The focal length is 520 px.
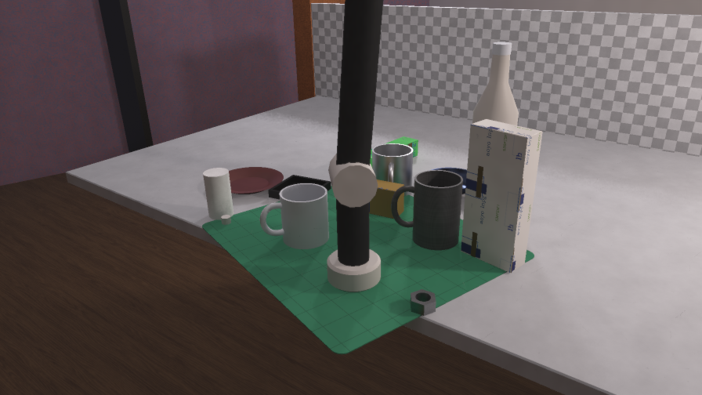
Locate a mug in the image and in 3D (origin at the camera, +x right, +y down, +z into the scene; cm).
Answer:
[393,164], at (8.1, -6.2, 99.0)

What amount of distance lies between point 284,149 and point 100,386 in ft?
3.208

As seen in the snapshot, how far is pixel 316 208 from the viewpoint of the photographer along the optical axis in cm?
82.9

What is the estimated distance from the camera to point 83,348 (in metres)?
1.781

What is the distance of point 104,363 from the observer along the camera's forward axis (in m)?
1.712

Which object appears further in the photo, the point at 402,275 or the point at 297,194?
the point at 297,194

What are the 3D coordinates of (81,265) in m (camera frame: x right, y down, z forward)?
(-1.182, 0.297, 2.284)

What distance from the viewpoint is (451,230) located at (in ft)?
2.722

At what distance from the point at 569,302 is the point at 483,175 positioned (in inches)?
8.22

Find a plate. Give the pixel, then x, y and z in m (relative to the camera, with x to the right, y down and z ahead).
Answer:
[253, 179], at (-0.210, -0.038, 1.124)

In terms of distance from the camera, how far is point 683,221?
91.8 centimetres

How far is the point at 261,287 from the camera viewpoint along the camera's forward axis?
6.894ft

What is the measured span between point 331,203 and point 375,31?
0.455 metres

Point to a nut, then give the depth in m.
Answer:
(422, 302), 0.681 m

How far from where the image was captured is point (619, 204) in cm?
98.8

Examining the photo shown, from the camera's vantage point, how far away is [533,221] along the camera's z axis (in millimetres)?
929

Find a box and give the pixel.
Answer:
(500, 192)

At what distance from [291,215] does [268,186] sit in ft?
0.835

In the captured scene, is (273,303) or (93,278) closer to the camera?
(273,303)

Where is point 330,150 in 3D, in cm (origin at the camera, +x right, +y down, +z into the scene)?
(-5.2, -11.9, 130.8)
